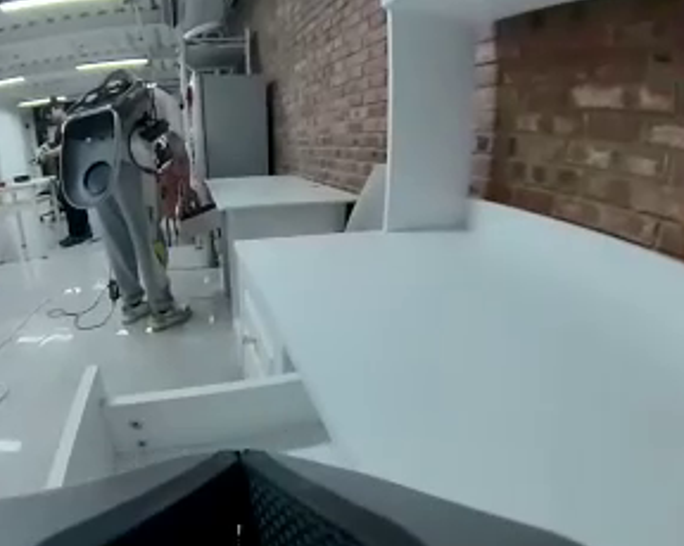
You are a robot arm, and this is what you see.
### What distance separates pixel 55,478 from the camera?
That's 18.9 centimeters.

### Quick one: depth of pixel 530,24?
73.8 centimeters.

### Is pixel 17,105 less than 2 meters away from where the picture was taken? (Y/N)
N

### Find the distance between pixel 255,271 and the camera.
Looks like 59.0 centimeters.

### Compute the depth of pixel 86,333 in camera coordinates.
Around 176.4 centimeters.

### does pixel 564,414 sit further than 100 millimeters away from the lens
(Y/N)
Y

